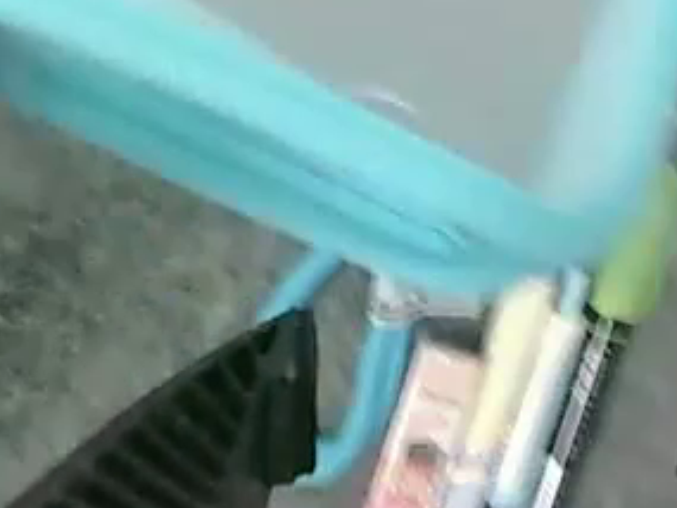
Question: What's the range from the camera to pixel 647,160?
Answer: Approximately 19.0 cm.

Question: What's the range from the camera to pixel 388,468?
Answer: Approximately 26.6 cm.

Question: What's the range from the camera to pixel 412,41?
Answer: Approximately 18.8 cm.

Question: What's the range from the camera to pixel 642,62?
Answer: Approximately 19.5 cm.

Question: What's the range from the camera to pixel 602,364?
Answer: Approximately 27.6 cm.

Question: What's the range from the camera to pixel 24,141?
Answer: Approximately 27.0 cm.

